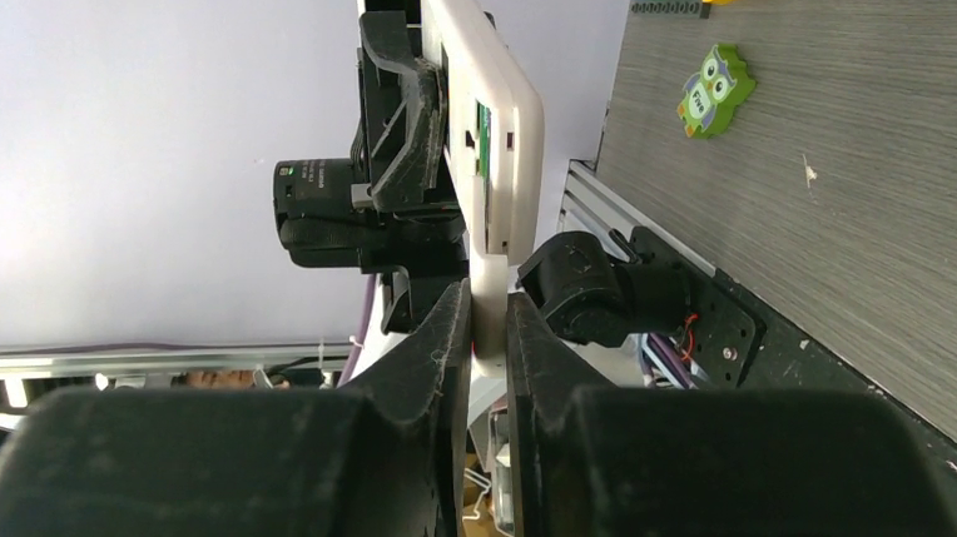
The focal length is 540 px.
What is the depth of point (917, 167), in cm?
29.4
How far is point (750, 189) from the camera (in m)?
0.42
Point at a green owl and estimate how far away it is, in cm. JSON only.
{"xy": [720, 85], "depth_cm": 42.6}
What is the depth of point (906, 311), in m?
0.30
